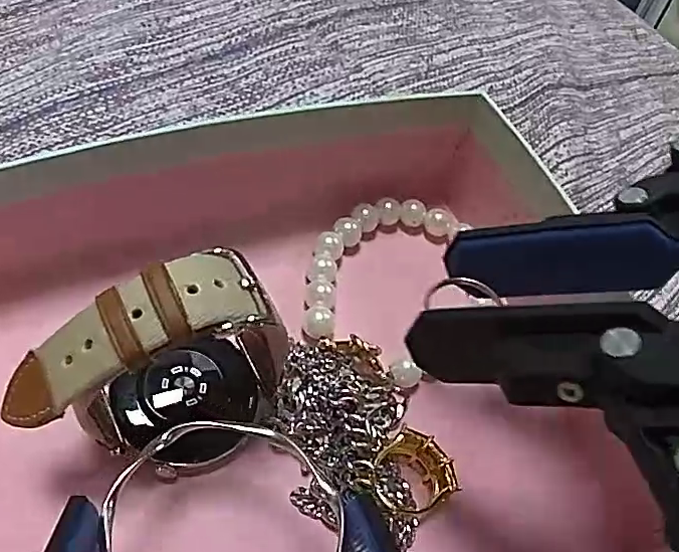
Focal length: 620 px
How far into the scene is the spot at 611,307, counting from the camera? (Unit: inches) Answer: 4.1 inches
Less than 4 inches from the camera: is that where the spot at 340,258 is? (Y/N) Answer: N
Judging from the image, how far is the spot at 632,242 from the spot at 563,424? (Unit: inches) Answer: 3.1 inches
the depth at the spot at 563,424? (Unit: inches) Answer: 7.2 inches
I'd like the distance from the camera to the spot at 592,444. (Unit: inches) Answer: 6.9 inches
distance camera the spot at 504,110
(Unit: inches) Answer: 10.6 inches
